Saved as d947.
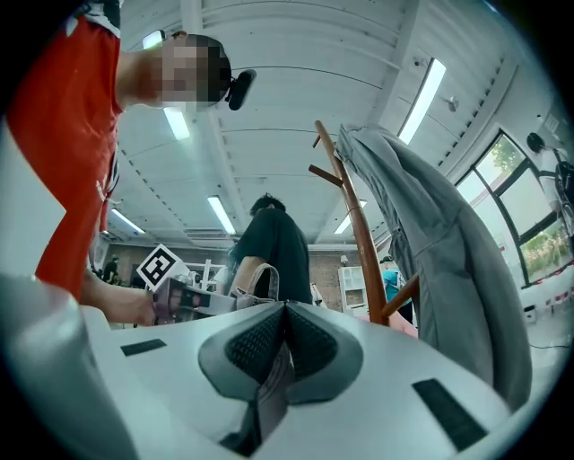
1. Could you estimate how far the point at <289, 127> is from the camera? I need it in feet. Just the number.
4.8
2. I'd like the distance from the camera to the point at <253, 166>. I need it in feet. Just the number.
6.3
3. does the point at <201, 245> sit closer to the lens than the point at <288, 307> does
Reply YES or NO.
NO
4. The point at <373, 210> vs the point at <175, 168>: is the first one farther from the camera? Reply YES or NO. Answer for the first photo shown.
YES
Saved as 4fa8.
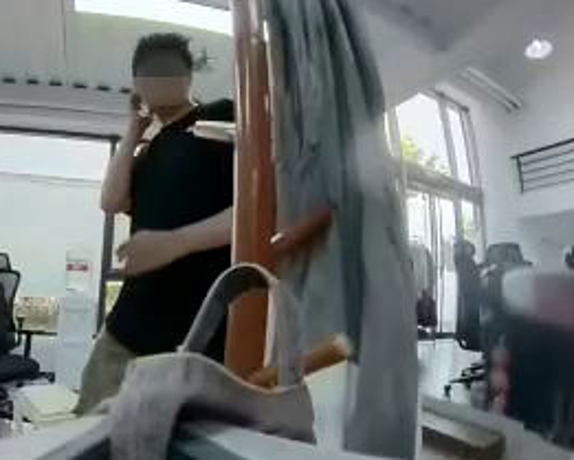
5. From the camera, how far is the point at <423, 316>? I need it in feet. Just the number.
15.4
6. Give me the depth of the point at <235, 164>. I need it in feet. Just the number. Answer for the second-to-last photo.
6.2
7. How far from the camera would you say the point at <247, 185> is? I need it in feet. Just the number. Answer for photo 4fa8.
0.9
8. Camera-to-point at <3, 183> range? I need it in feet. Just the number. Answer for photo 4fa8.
8.1
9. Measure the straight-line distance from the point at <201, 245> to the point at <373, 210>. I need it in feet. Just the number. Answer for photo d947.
16.2
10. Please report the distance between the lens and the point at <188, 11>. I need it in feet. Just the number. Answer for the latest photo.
5.7
